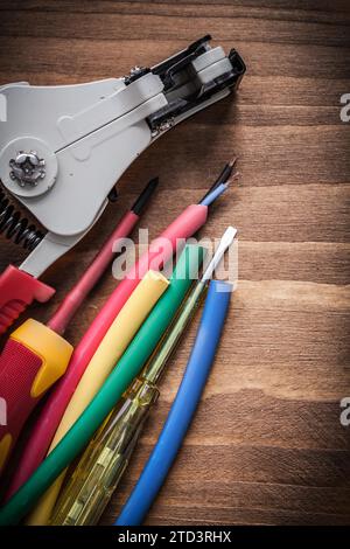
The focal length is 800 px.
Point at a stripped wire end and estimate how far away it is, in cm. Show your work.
Pixel: (222, 178)
Edges: (200, 203), (236, 157)
Apparent size = √((236 − 200)² + (203 − 157)²) = 58 px
Actual size ≈ 2.2 cm
Depth = focal length × actual size / apparent size = 800 × 2.2 / 58 = 30.3 cm
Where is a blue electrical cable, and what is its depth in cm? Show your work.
Pixel: (180, 407)
Edges: (133, 523), (229, 285)
Apparent size = √((229 − 133)² + (523 − 285)²) = 257 px
Actual size ≈ 9.4 cm
Depth = focal length × actual size / apparent size = 800 × 9.4 / 257 = 29.3 cm
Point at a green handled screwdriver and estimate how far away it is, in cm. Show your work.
Pixel: (125, 421)
Edges: (69, 523), (232, 227)
Apparent size = √((232 − 69)² + (523 − 227)²) = 338 px
Actual size ≈ 12.2 cm
Depth = focal length × actual size / apparent size = 800 × 12.2 / 338 = 28.9 cm
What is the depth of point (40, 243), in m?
0.29
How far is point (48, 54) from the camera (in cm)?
30.4
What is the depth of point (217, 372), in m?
0.30
